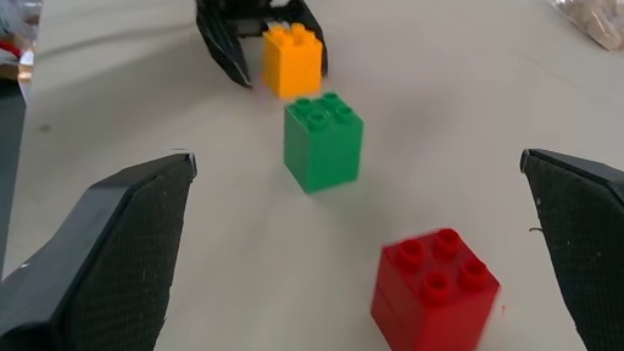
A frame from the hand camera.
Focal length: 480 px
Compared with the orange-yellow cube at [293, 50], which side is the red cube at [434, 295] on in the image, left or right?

right

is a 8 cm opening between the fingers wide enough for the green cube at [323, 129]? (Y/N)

Y

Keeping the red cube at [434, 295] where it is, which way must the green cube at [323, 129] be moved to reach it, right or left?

right

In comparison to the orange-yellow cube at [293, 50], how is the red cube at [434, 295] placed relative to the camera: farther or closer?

closer

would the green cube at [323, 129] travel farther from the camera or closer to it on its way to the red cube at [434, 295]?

closer

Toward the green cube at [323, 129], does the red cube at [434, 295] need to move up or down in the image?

up

